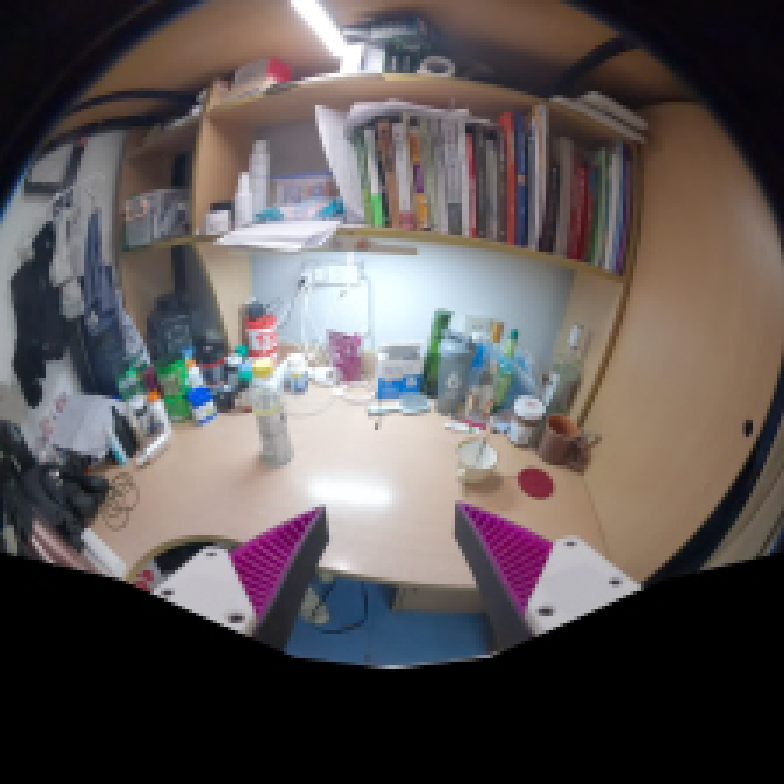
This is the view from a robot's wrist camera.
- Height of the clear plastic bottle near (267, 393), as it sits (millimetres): 223
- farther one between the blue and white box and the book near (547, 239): blue and white box
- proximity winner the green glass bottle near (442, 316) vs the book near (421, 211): book
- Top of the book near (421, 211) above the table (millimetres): 705
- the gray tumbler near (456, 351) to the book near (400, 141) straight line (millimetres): 509
